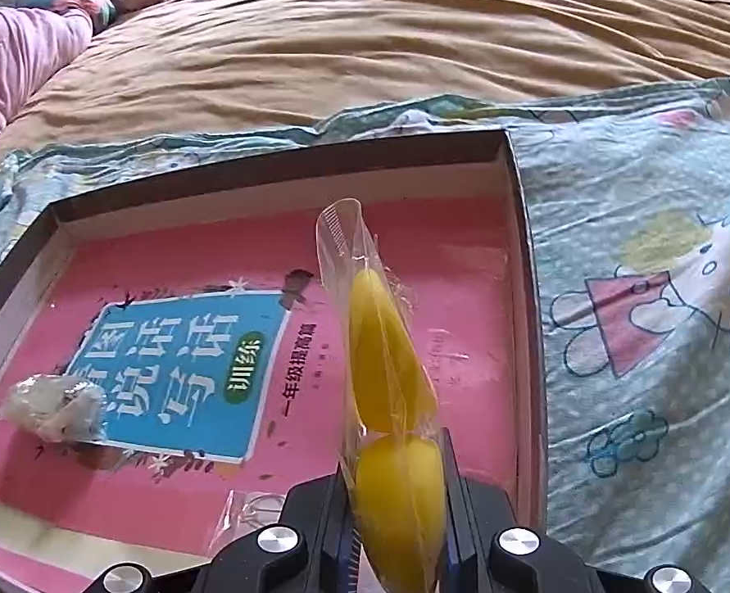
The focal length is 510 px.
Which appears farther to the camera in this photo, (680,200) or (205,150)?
(205,150)

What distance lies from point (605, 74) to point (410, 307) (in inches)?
9.75

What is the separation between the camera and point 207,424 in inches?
7.34

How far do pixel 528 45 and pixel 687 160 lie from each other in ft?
0.670

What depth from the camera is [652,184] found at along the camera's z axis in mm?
213

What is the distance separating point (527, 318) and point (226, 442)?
11.8 centimetres

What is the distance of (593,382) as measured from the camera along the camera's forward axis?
0.160m

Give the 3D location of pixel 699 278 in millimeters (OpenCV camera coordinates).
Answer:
(131, -8, 166)

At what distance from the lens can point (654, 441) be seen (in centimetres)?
13.7

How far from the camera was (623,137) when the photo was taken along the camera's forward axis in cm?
24.5

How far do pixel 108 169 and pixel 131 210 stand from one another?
0.149m

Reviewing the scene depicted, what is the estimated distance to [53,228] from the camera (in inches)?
11.79

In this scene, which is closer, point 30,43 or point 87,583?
point 87,583

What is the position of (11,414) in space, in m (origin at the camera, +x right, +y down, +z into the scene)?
(-0.167, 0.052, 0.189)

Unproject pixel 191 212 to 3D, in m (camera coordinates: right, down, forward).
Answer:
(-0.103, -0.050, 0.282)

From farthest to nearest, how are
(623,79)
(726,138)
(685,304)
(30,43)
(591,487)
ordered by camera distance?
1. (30,43)
2. (623,79)
3. (726,138)
4. (685,304)
5. (591,487)

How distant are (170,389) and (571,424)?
0.525ft

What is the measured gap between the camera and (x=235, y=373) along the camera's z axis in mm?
199

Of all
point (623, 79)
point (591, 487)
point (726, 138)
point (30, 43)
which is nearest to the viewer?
point (591, 487)

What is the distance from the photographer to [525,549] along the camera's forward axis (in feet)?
0.225

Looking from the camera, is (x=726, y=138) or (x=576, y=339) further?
(x=726, y=138)

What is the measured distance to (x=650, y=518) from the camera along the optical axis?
0.123 metres

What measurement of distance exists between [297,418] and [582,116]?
241 millimetres
